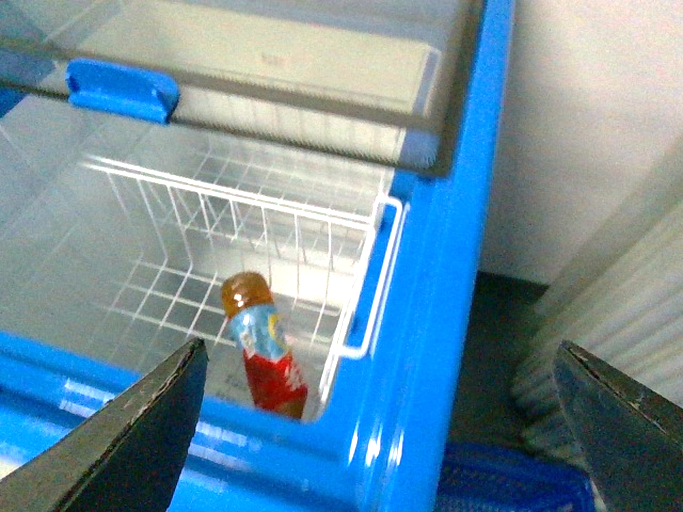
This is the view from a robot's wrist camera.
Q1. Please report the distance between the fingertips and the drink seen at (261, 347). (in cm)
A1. 38.5

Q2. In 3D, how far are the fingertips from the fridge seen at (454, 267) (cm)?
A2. 17.7

